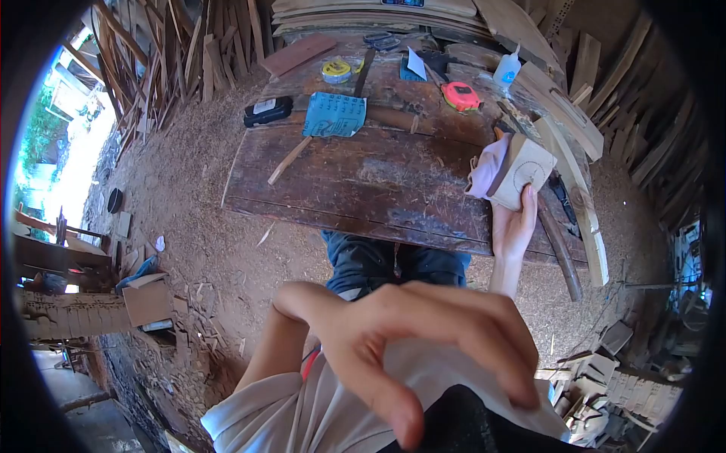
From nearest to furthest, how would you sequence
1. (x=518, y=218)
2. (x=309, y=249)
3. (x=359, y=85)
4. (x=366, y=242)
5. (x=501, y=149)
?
1. (x=501, y=149)
2. (x=518, y=218)
3. (x=359, y=85)
4. (x=366, y=242)
5. (x=309, y=249)

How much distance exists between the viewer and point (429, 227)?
1.195ft

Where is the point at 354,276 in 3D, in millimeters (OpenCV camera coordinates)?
(-31, 116, 572)

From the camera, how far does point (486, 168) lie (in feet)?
0.805

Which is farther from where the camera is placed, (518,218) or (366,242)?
(366,242)

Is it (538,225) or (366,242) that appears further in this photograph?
(366,242)

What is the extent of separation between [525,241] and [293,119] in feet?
1.473

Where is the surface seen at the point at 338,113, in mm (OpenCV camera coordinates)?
(-49, -207, 373)

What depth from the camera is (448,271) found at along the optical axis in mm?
569

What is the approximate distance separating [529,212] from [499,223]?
6.2cm

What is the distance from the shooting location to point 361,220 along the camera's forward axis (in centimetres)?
36.0

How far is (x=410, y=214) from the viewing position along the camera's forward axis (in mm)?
364

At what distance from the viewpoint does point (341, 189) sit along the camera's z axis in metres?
0.369

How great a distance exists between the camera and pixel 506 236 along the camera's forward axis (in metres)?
0.307

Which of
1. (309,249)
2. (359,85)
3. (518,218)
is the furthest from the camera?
(309,249)

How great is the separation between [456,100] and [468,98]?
2.6 centimetres

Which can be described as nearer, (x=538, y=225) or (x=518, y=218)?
(x=518, y=218)

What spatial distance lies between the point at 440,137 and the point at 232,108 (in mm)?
1699

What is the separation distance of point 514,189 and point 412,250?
1.422 feet

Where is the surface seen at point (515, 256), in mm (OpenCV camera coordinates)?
(221, 39, 292)

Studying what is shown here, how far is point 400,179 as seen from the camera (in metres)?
0.377

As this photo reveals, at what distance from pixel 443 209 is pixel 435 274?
0.243 metres

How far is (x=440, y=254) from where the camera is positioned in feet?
1.972
